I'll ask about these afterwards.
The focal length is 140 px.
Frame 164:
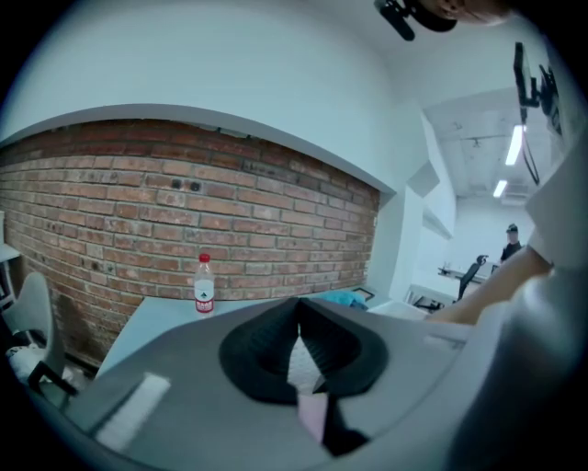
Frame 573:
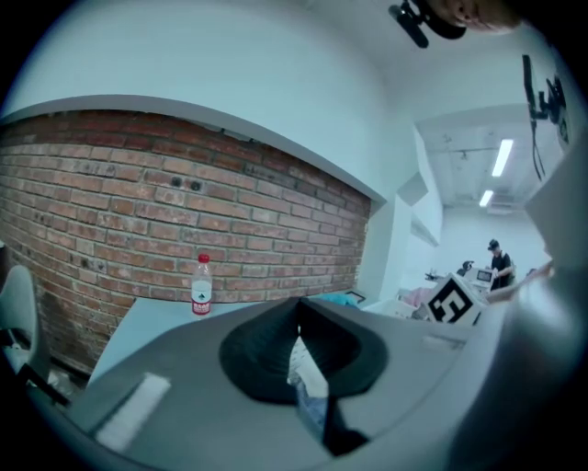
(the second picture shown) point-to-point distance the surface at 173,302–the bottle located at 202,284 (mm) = 221
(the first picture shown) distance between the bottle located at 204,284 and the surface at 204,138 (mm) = 520
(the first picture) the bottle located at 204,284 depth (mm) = 365
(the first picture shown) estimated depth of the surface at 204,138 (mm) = 410
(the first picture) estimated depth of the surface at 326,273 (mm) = 743
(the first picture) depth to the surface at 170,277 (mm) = 409
